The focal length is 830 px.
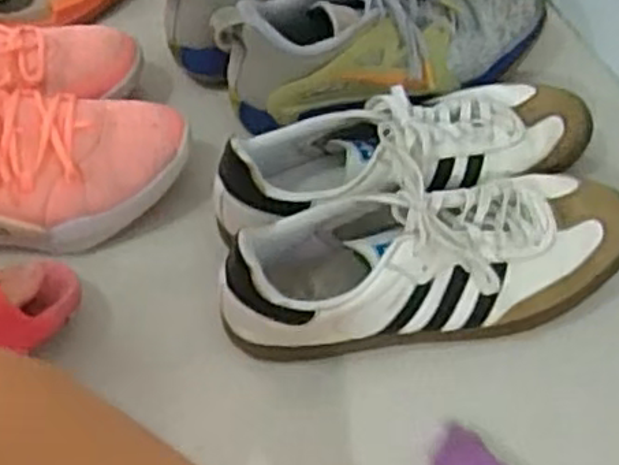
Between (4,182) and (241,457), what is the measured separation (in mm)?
278

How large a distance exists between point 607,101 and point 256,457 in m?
0.448

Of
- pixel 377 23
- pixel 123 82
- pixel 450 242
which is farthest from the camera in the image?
pixel 123 82

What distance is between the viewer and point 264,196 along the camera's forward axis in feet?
2.014

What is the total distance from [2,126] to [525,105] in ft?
1.408

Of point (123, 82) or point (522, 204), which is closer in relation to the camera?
point (522, 204)

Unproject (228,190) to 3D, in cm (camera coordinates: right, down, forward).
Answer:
(-6.1, -3.2, 62.4)

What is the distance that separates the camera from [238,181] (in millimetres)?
620

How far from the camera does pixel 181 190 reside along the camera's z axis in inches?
27.68

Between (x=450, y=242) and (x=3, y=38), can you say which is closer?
(x=450, y=242)

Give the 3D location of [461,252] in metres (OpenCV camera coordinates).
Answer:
(0.103, 0.013, 0.576)

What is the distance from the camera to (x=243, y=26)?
2.196 ft

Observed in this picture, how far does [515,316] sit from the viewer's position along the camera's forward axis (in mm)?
601

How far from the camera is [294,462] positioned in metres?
0.604

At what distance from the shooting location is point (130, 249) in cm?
68.3

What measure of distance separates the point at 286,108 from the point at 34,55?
231mm

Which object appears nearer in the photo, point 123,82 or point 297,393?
point 297,393

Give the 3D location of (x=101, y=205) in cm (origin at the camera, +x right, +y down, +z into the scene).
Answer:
(-16.8, -2.2, 66.6)

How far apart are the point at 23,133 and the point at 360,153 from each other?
274 mm

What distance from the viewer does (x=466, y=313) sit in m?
0.582

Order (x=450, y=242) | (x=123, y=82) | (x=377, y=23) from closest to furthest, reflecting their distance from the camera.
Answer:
(x=450, y=242), (x=377, y=23), (x=123, y=82)

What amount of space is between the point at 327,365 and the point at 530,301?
0.152 m

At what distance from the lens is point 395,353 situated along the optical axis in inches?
24.76
